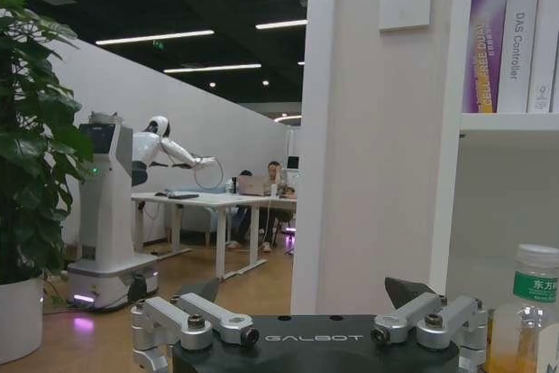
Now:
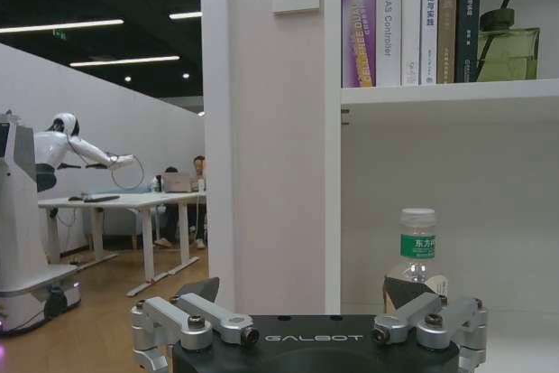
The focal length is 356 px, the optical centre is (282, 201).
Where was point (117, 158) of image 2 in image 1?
[201, 159]
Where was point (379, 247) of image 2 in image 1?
[475, 278]
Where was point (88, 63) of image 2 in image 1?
[179, 70]
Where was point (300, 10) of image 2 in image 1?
[408, 27]
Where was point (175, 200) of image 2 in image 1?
[248, 203]
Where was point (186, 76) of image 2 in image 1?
[265, 83]
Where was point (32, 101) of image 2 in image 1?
[132, 104]
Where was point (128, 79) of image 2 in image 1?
[213, 84]
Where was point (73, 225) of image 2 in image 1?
[156, 218]
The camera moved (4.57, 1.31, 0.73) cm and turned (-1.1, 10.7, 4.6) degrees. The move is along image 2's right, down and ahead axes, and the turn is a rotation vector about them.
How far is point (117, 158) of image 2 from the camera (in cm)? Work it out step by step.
In image 1: (201, 159)
Lens distortion: small
Corrected for the turn = (201, 159) rotated by (1.1, -10.7, -4.6) degrees = (123, 159)
Disparity in x = 123 - 117 = 6 px, too small to triangulate
Depth ≈ 263.0 cm
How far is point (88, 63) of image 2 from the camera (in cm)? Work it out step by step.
In image 1: (179, 70)
Lens distortion: small
Corrected for the turn = (179, 70) rotated by (1.1, -10.7, -4.6) degrees = (89, 64)
Disparity in x = 89 - 88 = 1 px, too small to triangulate
Depth ≈ 645.4 cm
